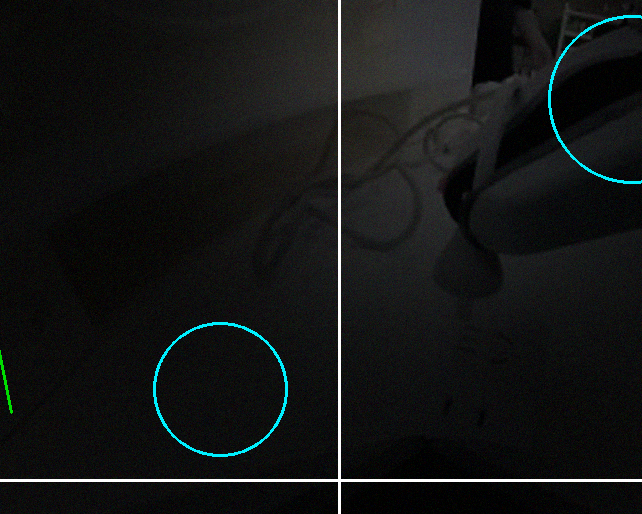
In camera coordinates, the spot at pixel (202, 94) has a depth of 0.33 meters.
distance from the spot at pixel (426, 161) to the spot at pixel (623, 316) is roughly 0.26 meters
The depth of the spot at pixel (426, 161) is 0.39 meters.
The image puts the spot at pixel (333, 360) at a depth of 0.19 meters.
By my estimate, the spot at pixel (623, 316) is 0.18 meters from the camera.
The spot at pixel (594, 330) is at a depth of 0.18 meters.
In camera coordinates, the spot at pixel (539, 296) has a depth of 0.21 meters.
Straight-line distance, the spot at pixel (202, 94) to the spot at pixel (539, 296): 0.32 meters.
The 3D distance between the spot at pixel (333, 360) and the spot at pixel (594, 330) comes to 0.15 meters.
